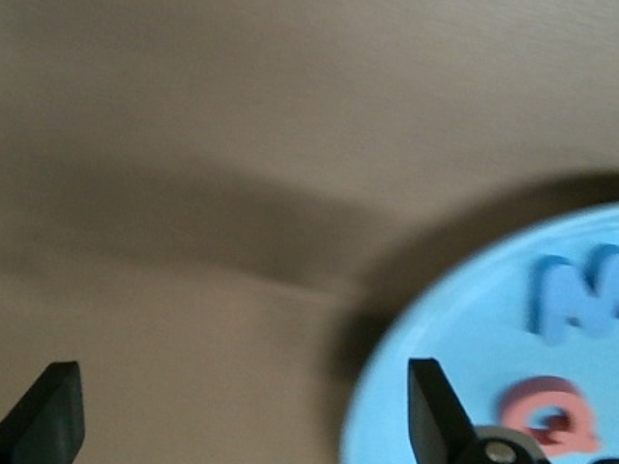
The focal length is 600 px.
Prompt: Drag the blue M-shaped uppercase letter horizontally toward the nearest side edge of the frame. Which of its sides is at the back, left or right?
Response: left

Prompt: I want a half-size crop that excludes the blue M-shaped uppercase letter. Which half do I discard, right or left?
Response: right

